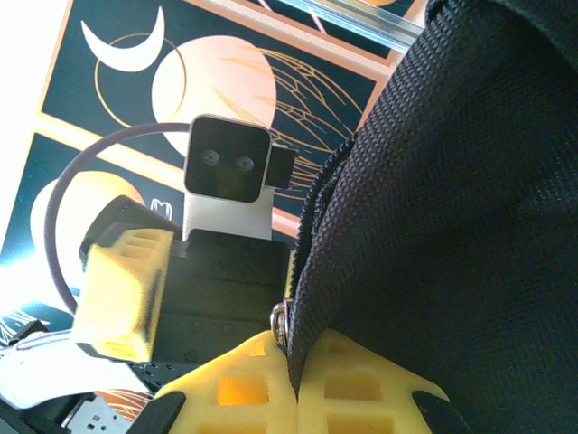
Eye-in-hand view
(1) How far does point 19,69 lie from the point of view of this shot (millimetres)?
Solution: about 723 millimetres
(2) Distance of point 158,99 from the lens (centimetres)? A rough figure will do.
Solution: about 72 centimetres
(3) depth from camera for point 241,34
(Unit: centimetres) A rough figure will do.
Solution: about 70 centimetres
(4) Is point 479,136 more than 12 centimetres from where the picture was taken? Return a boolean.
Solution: false
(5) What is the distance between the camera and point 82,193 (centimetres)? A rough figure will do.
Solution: about 74 centimetres
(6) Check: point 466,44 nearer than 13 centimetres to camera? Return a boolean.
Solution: true
